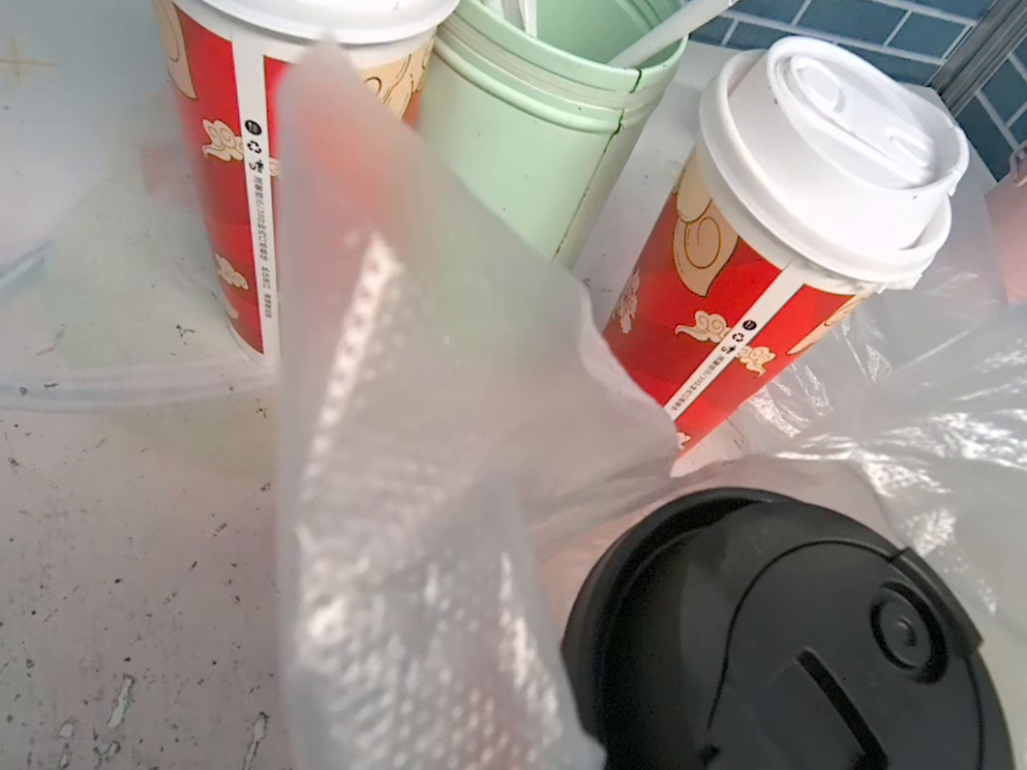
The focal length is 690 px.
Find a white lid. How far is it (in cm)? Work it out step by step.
Location: (841, 157)
Edge pixels: (711, 85), (949, 228)
Apparent span = √((949 - 711)² + (228 - 85)²) = 278 px
True span ≈ 8.9 cm
Distance from the camera = focal length × true span / apparent span = 690 × 8.9 / 278 = 22.1 cm
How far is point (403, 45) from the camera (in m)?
0.19
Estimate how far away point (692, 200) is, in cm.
23.5
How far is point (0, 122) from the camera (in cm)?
31.9
